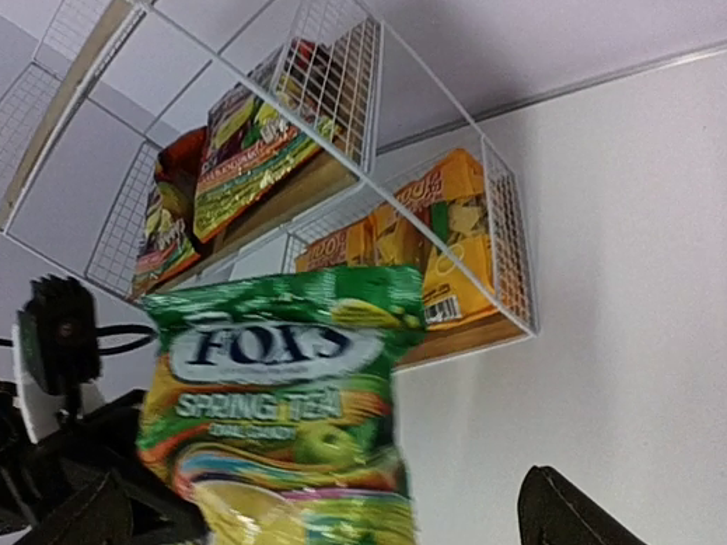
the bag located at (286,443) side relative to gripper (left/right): Left.
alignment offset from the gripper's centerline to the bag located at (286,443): Left by 0.012 m, down by 0.041 m.
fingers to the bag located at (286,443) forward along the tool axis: 0.056 m.
